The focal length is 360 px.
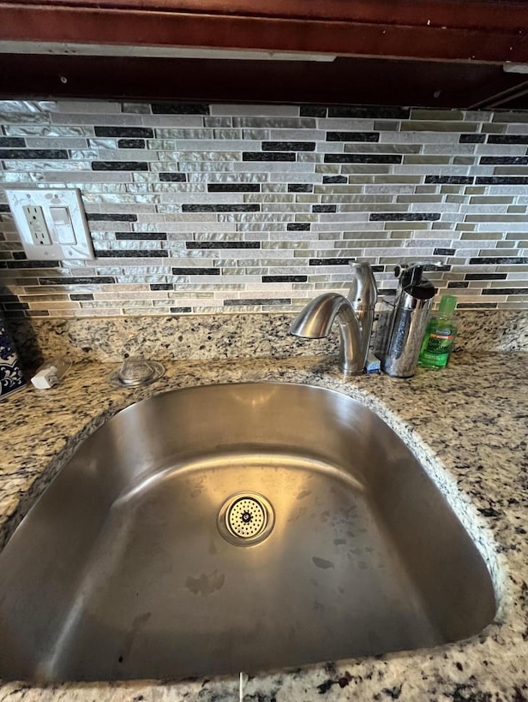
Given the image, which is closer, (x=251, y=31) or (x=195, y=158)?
(x=251, y=31)

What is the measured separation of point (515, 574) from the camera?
1.35 ft

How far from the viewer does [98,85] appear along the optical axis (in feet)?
1.92

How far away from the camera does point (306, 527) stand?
2.35ft

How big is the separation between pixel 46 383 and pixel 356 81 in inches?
31.4

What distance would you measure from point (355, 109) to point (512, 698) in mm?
826

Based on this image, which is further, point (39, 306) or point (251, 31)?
point (39, 306)

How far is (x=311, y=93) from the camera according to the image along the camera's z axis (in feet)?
2.04

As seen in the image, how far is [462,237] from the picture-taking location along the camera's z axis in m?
0.80

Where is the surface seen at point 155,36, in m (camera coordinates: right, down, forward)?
(-0.10, -0.30, 0.35)

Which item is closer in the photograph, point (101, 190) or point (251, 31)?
point (251, 31)

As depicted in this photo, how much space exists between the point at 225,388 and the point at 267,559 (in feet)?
1.13

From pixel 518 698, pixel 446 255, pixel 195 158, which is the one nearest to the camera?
pixel 518 698

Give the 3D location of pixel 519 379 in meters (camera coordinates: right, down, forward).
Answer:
(0.56, 0.06, 0.79)

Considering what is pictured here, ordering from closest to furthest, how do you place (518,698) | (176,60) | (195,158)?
(518,698), (176,60), (195,158)

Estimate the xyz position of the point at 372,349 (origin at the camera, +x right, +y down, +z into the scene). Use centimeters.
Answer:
(26, 0, 88)

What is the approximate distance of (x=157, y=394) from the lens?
76cm

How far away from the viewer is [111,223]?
713 mm

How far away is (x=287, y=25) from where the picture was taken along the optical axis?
0.34 meters

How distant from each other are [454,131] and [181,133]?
518 millimetres

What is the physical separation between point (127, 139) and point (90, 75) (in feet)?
0.34

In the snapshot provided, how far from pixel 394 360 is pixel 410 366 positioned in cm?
4

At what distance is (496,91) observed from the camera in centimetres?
58
